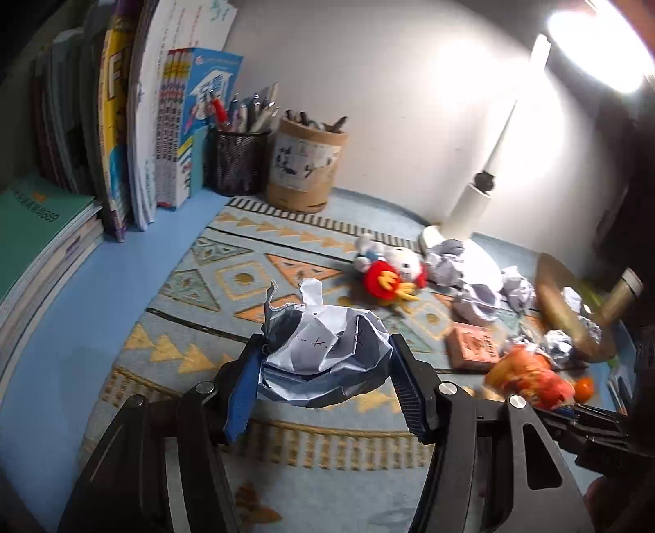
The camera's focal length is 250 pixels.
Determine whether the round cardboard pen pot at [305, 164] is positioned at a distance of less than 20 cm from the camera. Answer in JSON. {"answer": false}
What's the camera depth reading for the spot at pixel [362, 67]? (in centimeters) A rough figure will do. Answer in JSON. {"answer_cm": 28}
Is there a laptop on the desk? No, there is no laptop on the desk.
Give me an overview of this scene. A black gripper reaches over a blue desk covered with a patterned cloth. Books and pen holders stand at the left and back, and a white lamp lights the desk from the right. Small soft toys, crumpled paper and a wooden dish are among the things on the right side.
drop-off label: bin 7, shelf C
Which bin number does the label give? The label gives bin 7.
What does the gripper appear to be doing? It seems to be clearing crumpled paper off the desk, as it is holding one ball of it.
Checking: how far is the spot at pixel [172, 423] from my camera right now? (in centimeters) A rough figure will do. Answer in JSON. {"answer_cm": 6}
